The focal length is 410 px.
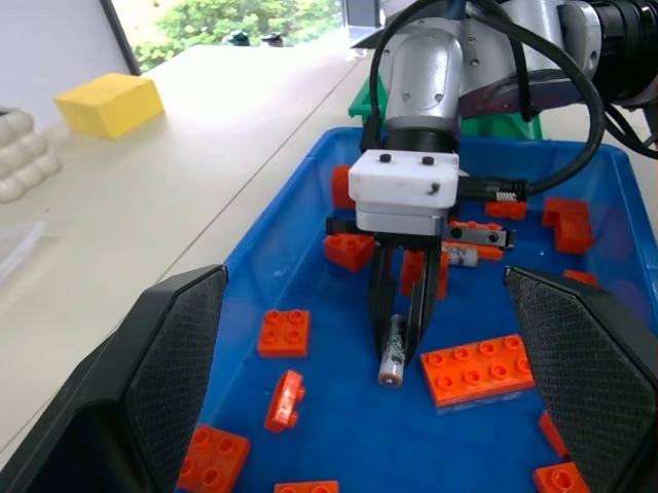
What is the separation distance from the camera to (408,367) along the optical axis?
0.765ft

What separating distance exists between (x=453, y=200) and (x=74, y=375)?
154 mm

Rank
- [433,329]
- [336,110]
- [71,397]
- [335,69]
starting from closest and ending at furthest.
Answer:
[71,397]
[433,329]
[336,110]
[335,69]

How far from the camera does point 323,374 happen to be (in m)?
0.24

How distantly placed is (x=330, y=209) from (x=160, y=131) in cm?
33.2

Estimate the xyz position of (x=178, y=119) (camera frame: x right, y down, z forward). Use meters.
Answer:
(-0.213, -0.193, 0.578)

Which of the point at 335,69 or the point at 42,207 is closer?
the point at 42,207

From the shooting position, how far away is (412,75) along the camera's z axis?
0.21m

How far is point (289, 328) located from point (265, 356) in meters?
0.02

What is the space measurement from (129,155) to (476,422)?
0.50 metres

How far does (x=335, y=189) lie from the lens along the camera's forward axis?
351 millimetres

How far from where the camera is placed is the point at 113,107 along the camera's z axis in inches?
21.30

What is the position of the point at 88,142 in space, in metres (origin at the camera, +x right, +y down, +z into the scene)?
(-0.329, -0.154, 0.552)

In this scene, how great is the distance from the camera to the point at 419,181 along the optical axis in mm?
172

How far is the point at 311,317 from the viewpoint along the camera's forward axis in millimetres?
267

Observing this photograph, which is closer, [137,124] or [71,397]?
[71,397]

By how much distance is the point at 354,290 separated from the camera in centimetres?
28.4

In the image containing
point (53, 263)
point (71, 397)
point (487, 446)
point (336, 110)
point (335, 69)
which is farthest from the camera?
point (335, 69)

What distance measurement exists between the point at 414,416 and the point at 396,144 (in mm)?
147

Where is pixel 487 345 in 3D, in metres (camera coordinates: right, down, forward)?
(0.091, 0.052, 0.226)

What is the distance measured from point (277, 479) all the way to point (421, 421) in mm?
78

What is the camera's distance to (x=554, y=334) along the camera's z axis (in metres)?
0.08

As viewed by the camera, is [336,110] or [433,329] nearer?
[433,329]
